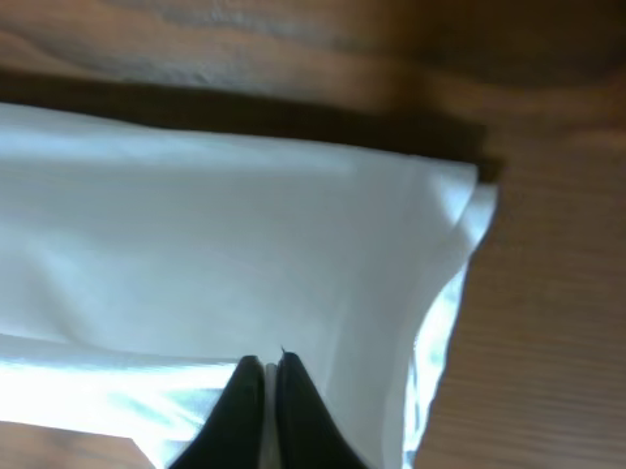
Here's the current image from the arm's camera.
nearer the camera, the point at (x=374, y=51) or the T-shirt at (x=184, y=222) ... the point at (x=374, y=51)
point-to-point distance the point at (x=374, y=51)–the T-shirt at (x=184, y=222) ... 8.6 centimetres
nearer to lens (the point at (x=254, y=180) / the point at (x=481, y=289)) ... the point at (x=254, y=180)
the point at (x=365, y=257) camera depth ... 15.7 centimetres
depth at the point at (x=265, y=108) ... 13.1 centimetres
